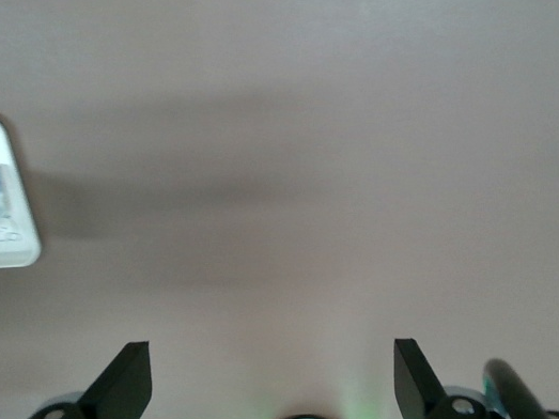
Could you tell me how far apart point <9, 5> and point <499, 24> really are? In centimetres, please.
57.0 centimetres.

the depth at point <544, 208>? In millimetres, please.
540 millimetres.

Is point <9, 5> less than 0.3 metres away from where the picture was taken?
No.

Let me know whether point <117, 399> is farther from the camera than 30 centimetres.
No.

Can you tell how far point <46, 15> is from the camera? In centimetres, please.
48.5 centimetres.

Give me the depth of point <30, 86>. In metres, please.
0.517 metres.

